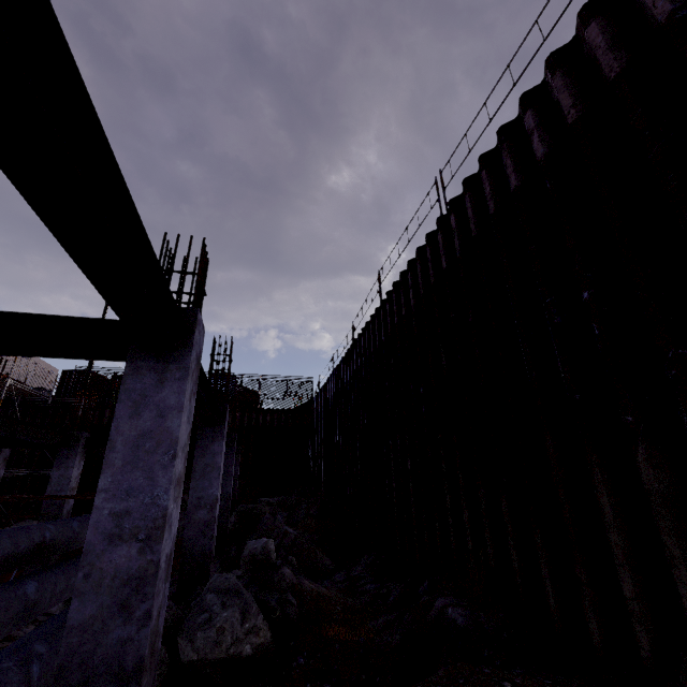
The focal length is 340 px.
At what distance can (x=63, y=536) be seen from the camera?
7.00 metres

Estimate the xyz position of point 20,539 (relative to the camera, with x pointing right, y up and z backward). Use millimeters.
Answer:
(-5414, -3288, -5766)

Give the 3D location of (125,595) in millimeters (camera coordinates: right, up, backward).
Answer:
(-1787, -2060, -2811)

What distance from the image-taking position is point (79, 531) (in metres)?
7.66

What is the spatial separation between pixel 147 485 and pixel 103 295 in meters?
1.74

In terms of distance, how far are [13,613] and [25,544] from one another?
55.7 inches

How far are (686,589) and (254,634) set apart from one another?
441cm

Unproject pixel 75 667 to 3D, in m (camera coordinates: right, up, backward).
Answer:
(-2.02, -2.44, -2.59)

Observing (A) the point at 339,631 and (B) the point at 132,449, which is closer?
(B) the point at 132,449

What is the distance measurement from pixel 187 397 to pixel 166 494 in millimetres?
929

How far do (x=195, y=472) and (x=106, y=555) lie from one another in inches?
200

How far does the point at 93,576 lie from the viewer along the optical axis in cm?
281

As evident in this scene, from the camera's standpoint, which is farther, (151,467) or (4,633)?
(4,633)

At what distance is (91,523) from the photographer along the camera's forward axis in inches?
115

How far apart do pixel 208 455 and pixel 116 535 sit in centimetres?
511

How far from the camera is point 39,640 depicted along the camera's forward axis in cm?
398

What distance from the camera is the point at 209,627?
4055 millimetres

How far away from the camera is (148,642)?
277 cm

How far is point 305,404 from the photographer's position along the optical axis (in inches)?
1061

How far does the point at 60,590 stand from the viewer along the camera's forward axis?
5891mm

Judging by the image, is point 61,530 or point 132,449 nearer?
point 132,449

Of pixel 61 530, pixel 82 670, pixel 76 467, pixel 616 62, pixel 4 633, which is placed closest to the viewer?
pixel 82 670

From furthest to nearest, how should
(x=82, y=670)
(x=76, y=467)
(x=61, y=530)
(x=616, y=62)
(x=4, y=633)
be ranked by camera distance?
1. (x=76, y=467)
2. (x=61, y=530)
3. (x=4, y=633)
4. (x=616, y=62)
5. (x=82, y=670)
